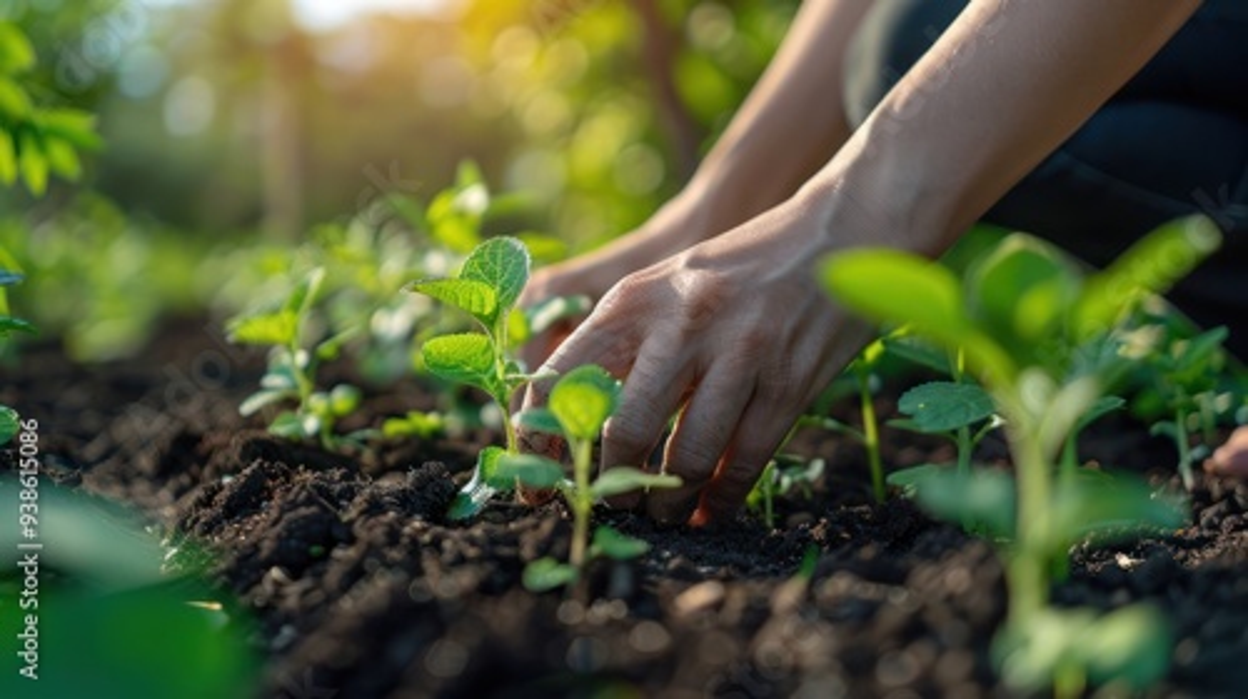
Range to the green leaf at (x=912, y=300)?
~0.719 m
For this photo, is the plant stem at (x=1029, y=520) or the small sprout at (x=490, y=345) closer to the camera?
the plant stem
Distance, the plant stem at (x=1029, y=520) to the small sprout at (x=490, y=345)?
~0.315 m
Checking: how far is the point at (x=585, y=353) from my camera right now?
~0.997 m
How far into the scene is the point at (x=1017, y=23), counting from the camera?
~0.977 m
